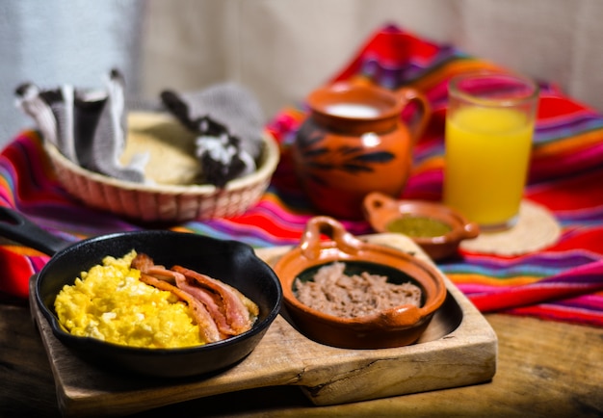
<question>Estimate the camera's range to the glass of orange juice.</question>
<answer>Approximately 1.081 metres</answer>
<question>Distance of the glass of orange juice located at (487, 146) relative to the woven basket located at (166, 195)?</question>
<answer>Approximately 0.292 metres</answer>
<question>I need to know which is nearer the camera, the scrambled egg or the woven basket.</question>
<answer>The scrambled egg</answer>
